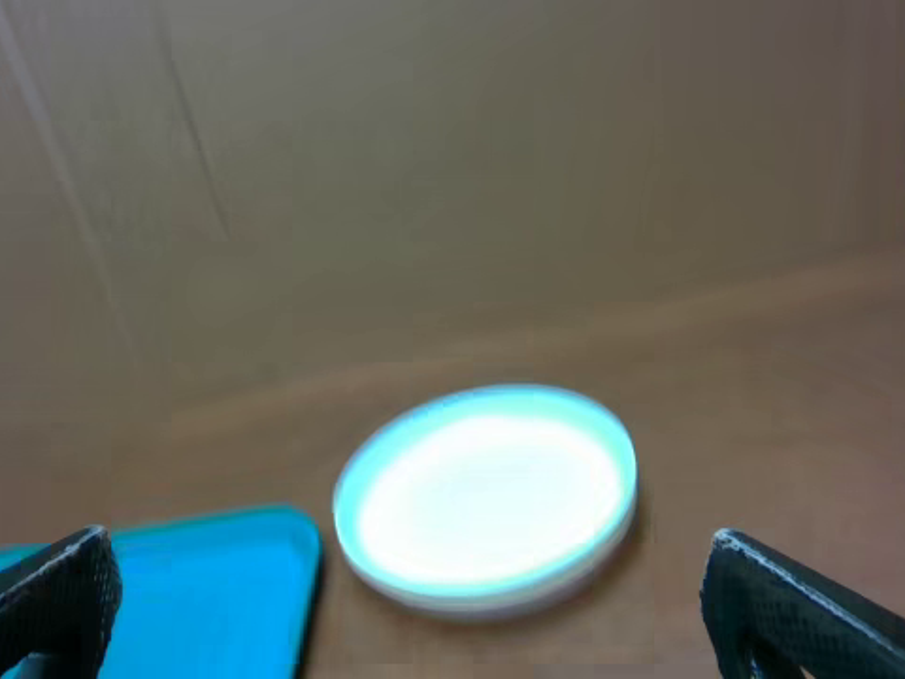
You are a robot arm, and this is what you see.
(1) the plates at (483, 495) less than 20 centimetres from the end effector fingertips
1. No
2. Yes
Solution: 1.
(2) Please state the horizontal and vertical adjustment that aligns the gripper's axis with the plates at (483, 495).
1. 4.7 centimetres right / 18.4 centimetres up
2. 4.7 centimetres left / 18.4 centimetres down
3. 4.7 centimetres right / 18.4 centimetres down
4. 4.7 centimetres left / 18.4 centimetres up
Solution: 3.
